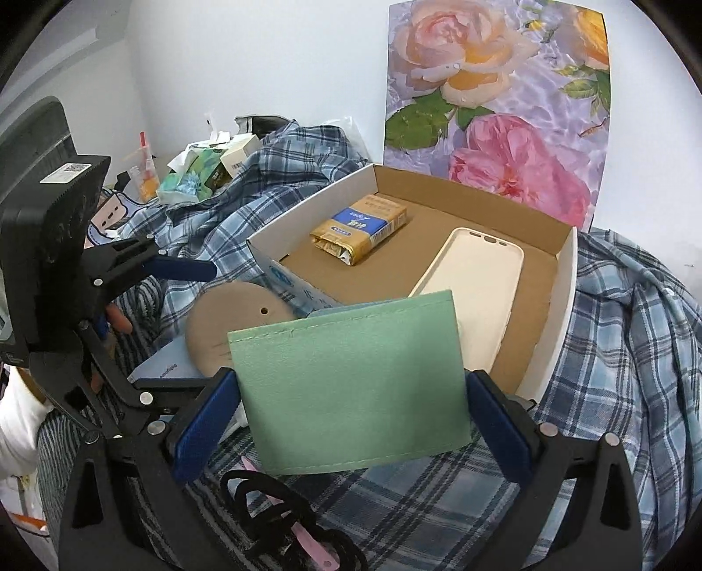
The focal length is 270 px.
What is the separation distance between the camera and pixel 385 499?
109 mm

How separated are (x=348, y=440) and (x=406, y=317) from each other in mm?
55

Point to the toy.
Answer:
(233, 325)

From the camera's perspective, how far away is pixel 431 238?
245 millimetres

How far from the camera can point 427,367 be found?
100 millimetres

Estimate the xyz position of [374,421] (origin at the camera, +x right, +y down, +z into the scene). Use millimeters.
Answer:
(10, 51, 99)

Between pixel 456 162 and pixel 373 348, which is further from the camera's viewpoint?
pixel 456 162

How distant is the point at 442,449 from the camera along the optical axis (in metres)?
0.096

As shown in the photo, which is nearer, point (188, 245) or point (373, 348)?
point (373, 348)

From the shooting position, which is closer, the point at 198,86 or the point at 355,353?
the point at 355,353

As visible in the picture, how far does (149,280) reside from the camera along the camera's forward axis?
0.797 feet

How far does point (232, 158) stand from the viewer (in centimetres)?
40.6

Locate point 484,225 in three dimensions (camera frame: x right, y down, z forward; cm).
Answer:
(13.7, -7.0, 24.7)

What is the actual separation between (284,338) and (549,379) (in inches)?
5.00

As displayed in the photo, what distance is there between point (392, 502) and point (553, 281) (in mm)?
209

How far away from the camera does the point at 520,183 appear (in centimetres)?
23.9

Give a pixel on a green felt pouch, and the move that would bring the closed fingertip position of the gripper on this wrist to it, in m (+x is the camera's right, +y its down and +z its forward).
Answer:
[351, 382], offset (-0.001, -0.002, -0.028)

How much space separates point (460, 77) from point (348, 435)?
363 mm

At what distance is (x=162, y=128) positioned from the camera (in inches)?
51.07
